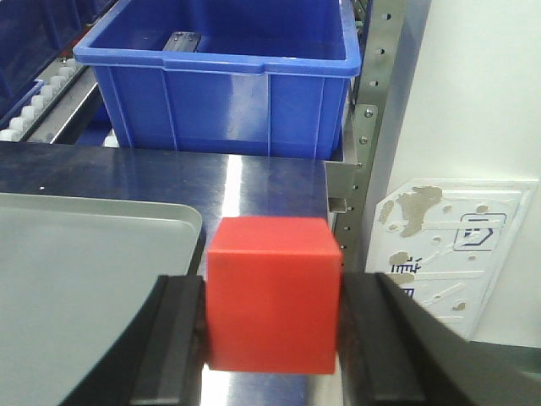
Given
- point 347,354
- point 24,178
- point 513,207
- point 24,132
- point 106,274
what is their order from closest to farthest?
point 347,354, point 106,274, point 24,178, point 24,132, point 513,207

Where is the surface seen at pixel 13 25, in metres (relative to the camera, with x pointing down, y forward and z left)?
(-0.266, 0.693, 0.423)

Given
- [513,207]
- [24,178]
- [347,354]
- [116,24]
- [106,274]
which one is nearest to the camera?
[347,354]

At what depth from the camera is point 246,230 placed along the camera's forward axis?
11.9cm

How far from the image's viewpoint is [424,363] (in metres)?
0.077

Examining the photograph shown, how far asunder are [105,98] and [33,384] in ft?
1.181

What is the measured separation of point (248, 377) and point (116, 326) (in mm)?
114

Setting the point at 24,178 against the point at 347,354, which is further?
the point at 24,178

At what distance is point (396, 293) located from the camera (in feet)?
0.327

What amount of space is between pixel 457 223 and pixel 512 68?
0.316 meters

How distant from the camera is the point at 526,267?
0.937 m

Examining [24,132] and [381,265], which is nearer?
[24,132]

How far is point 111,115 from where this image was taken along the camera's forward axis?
56.4 cm

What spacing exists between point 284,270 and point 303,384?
24.6cm

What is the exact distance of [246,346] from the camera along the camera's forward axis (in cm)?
10.7

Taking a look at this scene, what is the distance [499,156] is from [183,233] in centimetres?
63.6

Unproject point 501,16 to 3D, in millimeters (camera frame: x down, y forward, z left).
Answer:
(-265, 656, -354)

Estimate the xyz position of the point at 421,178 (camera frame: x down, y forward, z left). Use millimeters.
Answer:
(-20, 821, -291)

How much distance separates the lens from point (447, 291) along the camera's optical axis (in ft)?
3.143

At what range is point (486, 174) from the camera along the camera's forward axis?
81.5 cm

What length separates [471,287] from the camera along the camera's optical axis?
952mm

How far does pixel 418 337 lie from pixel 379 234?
0.817 metres

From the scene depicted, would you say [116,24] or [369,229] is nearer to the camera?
[116,24]
